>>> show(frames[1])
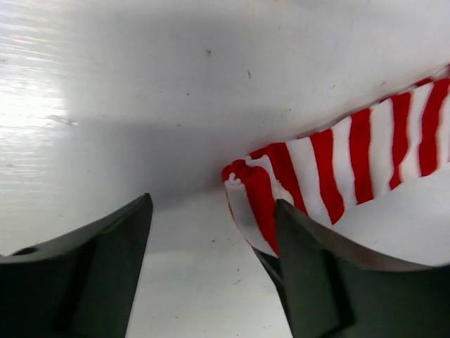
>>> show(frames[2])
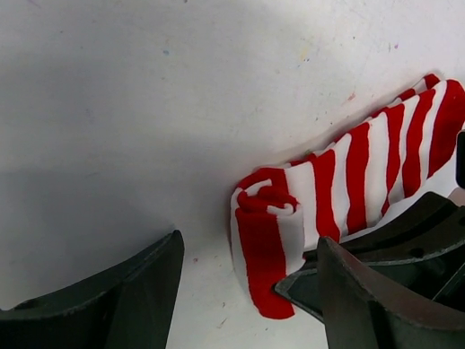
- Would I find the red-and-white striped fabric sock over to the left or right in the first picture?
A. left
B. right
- B
